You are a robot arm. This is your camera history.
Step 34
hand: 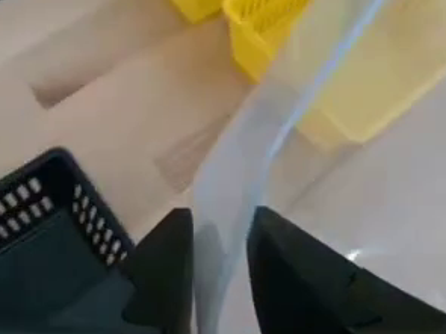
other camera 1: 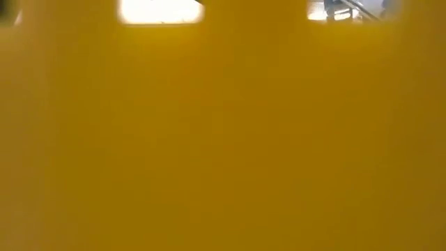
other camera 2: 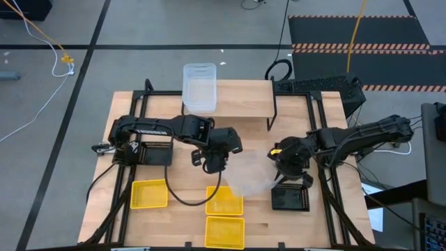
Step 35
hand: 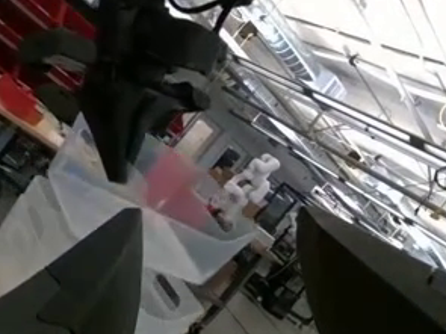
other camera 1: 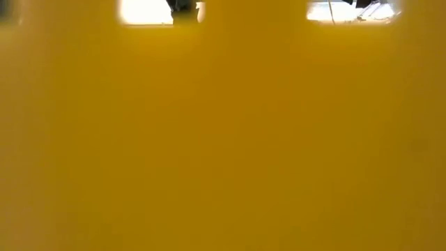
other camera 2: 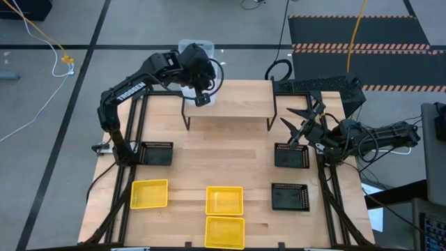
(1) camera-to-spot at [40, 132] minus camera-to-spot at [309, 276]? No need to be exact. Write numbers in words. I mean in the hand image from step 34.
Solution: twenty-two centimetres
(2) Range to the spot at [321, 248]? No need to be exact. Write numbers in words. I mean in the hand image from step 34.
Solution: eight centimetres
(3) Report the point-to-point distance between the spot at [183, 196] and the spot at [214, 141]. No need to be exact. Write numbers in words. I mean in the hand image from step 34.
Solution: four centimetres
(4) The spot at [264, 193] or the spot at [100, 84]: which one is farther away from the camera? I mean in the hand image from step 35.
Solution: the spot at [264, 193]
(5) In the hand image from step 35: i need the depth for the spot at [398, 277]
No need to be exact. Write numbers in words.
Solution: seven centimetres
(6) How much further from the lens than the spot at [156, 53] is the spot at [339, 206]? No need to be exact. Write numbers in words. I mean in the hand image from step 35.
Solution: five hundred twenty-three centimetres
